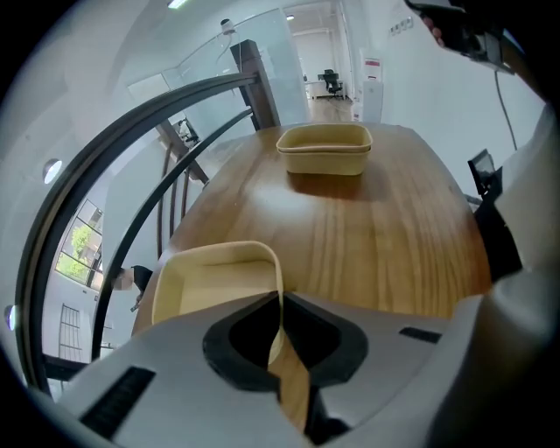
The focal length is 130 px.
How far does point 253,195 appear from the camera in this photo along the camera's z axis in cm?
25.3

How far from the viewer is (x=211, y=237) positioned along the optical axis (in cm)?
22.4

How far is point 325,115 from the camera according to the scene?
8.861 ft

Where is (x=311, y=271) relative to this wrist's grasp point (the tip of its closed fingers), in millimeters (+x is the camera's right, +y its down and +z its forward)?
(30, 0, 40)

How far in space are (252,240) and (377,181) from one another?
0.234 metres

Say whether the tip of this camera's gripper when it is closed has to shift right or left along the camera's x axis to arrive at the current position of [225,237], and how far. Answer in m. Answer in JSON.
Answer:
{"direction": "left", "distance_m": 0.098}

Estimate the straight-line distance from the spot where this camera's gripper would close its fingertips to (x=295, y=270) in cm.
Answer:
4.7

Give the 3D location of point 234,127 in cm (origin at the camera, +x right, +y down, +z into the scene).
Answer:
(-113.8, -259.5, 286.2)

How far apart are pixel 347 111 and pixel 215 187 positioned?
4312mm

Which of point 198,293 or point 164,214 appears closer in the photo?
point 198,293

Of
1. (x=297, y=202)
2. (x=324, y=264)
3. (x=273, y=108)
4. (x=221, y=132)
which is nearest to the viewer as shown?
(x=324, y=264)

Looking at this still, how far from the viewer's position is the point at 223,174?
344 mm

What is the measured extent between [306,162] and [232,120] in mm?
631

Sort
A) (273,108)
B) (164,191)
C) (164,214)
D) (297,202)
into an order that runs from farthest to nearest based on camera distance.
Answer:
1. (164,214)
2. (273,108)
3. (164,191)
4. (297,202)

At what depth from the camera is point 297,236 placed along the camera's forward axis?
0.180 m

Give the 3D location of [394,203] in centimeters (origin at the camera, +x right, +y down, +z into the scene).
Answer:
(17.7, -3.6, 16.2)

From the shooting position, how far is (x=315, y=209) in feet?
0.644

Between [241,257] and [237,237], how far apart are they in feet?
0.180

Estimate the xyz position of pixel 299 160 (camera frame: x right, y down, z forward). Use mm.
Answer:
(38, -119, 221)

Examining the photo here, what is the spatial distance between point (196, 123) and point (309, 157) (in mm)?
4191

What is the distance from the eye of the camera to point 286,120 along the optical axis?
2.599 meters

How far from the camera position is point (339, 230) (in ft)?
0.546

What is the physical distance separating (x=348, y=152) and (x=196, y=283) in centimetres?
30.1

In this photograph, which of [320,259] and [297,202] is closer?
[320,259]

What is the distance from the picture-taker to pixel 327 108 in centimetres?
302.5

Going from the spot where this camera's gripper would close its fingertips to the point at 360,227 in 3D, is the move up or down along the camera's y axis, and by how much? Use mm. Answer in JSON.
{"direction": "up", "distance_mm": 52}
